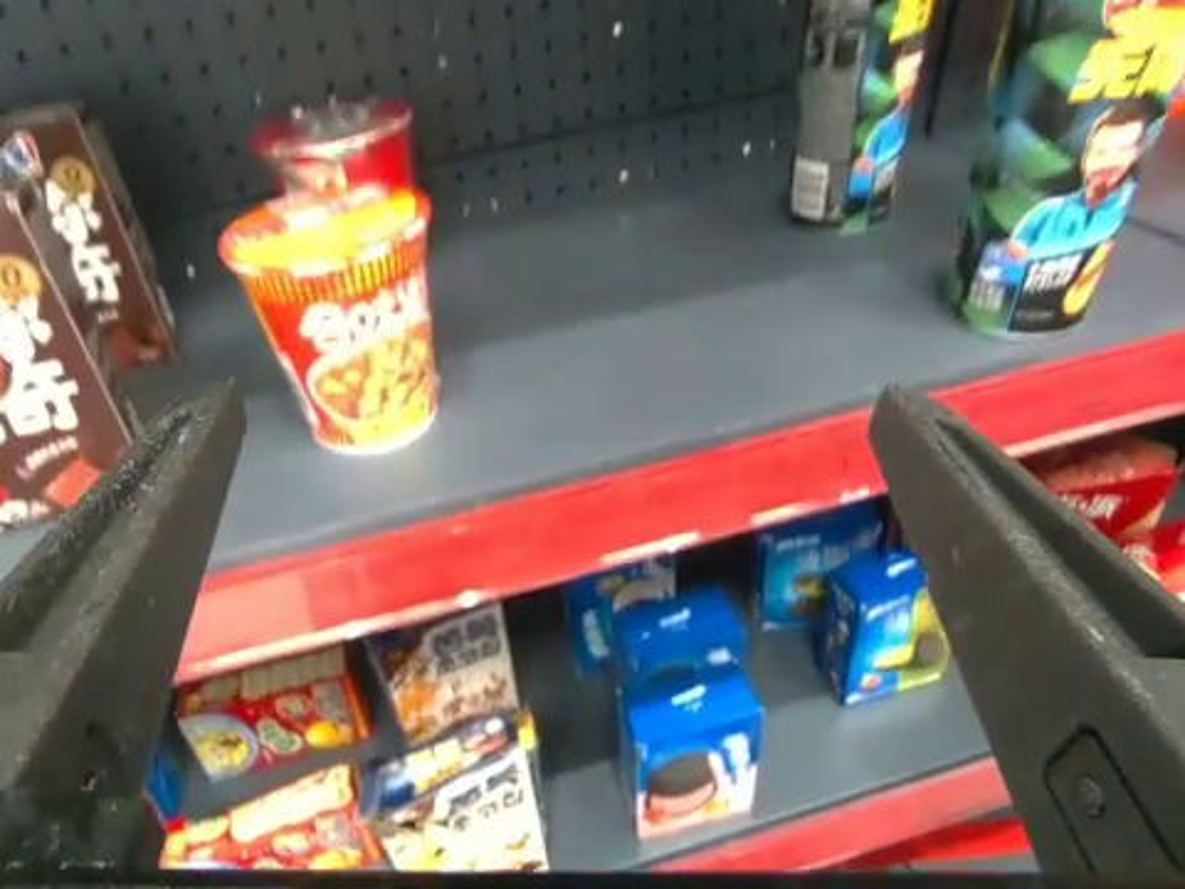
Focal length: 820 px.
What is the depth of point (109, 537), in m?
0.091
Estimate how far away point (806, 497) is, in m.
0.387
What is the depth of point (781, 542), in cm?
70.8
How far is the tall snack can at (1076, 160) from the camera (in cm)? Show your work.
Physical span ~ 6.5 cm
Endpoints: (996, 131), (1135, 182)
Span in the image = sqrt((1135 - 996)**2 + (182 - 131)**2) = 148 px
Depth = focal length * physical span / span in the image = 820 * 6.5 / 148 = 36.0 cm
